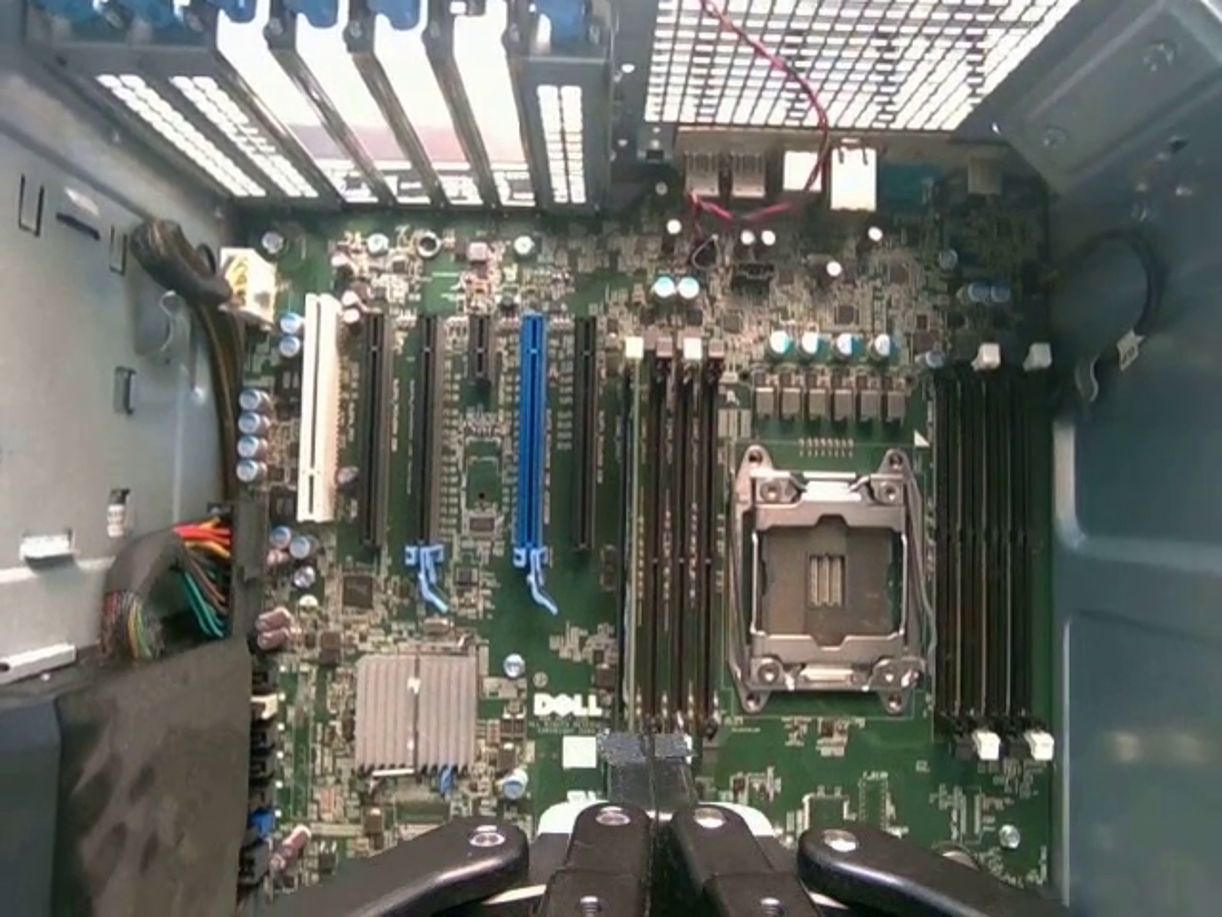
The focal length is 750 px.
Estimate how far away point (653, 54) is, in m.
0.226
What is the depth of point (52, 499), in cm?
20.7
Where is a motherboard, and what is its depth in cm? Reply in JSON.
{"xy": [655, 469], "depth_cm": 29.8}
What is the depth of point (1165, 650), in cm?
24.2
